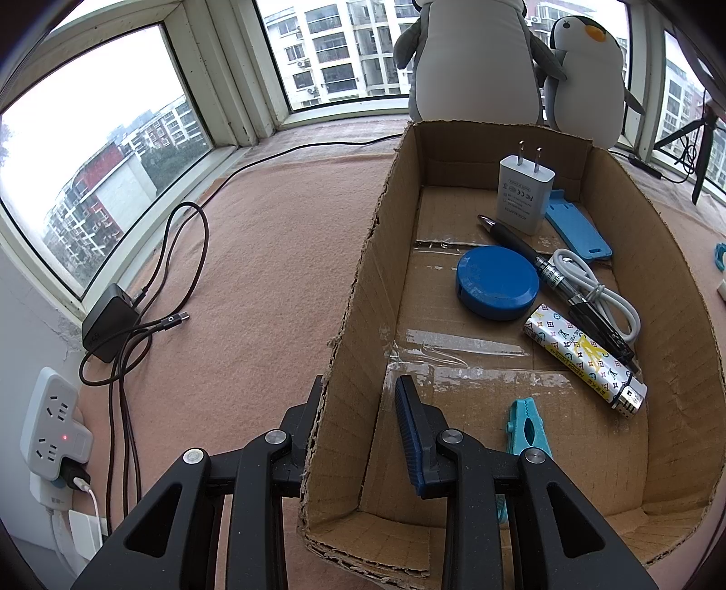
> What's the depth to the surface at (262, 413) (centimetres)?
approximately 14.2 cm
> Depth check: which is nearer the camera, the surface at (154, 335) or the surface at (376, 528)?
the surface at (376, 528)
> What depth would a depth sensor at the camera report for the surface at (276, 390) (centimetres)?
approximately 14.8 cm
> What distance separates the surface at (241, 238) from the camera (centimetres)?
approximately 24.0 cm
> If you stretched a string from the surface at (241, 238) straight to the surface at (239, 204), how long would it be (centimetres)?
approximately 7.7 cm
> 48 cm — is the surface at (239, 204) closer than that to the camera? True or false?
true
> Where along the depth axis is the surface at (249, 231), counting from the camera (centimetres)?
approximately 24.4 cm
